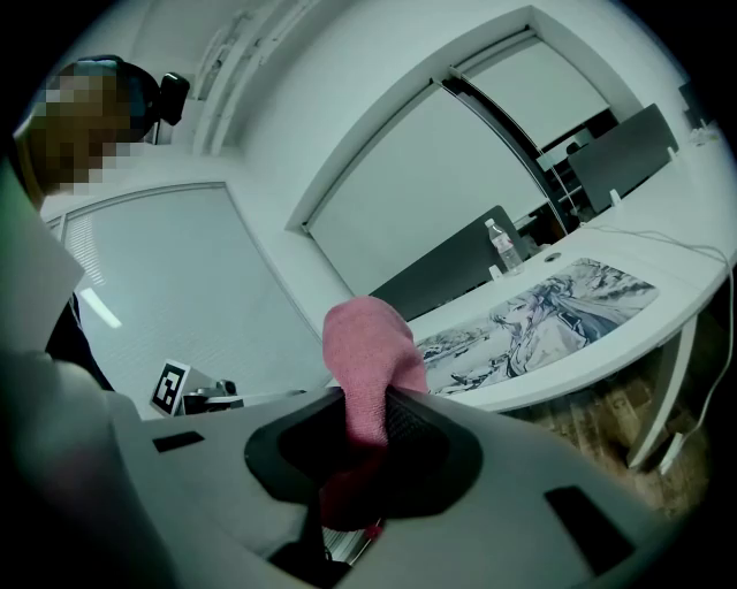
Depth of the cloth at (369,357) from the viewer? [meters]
0.105 m
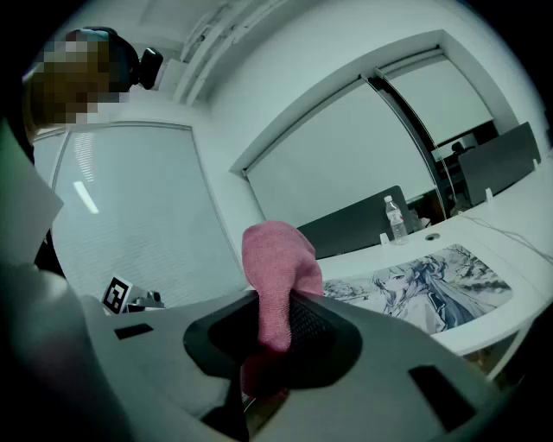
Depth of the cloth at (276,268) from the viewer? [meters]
0.103 m
